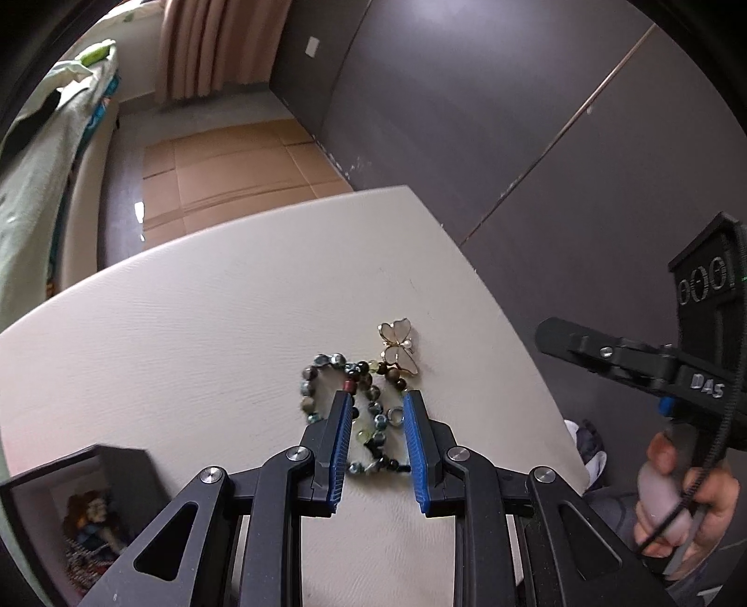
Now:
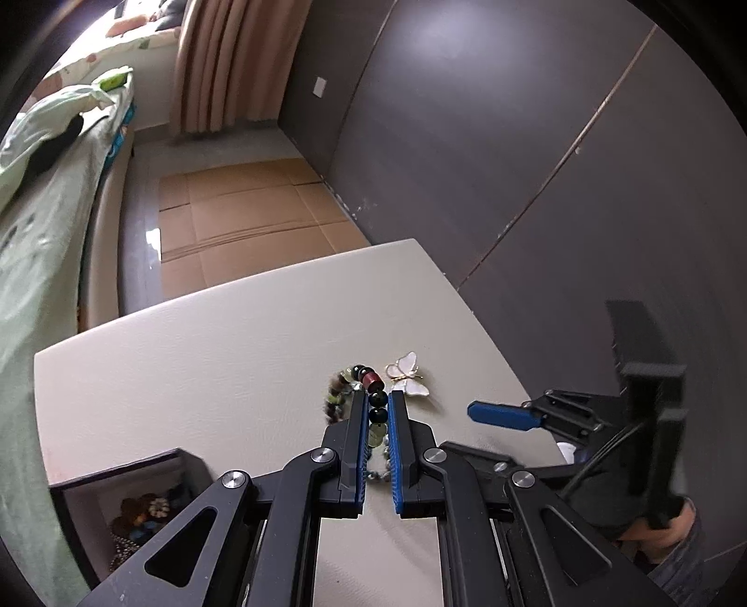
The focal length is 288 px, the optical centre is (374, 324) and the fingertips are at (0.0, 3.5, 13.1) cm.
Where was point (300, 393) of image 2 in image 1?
[272, 366]
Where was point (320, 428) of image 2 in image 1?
[294, 410]
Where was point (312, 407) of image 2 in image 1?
[285, 382]
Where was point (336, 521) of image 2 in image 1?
[314, 520]
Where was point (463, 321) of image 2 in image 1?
[466, 280]
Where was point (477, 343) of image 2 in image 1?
[480, 306]
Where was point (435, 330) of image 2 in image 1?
[433, 289]
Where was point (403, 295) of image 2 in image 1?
[396, 247]
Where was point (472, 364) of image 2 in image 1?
[475, 329]
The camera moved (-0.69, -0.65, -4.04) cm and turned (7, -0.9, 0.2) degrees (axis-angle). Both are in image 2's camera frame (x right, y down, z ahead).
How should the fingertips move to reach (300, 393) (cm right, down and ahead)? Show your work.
In image 1: (272, 366)
Lens distortion: too large to triangulate
Depth ≈ 20.1 cm
Right of the camera ≈ -5.4 cm
Down from the camera ≈ 5.0 cm
From the fingertips = (right, down, depth) − fingertips = (-5.4, 5.0, 20.1) − (0.0, 3.5, 13.1) = (-5.4, 1.5, 7.0) cm
Would the fingertips close on that exact spot? no
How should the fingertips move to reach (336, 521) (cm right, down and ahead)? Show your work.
In image 1: (314, 520)
Lens distortion: noticeable, but triangulation still works here
Corrected for the turn = (314, 520) rotated by (-7, 0.9, -0.2) degrees = (314, 576)
Disparity in y = 576 − 521 = 55 px
Pixels from centre = 576 − 324 = 252 px
Depth = (focal length × move down − pixels from centre × move ahead) / disparity = (288 × (-0.65) − 252 × (-4.04)) / 55 = (-187.2 − (-1018.08)) / 55 = 830.88 / 55 = 15.1 cm
Right of the camera ≈ -2.4 cm
Down from the camera ≈ 12.5 cm
From the fingertips = (right, down, depth) − fingertips = (-2.4, 12.5, 15.1) − (0.0, 3.5, 13.1) = (-2.4, 9.0, 2.0) cm
Would the fingertips close on that exact spot? no
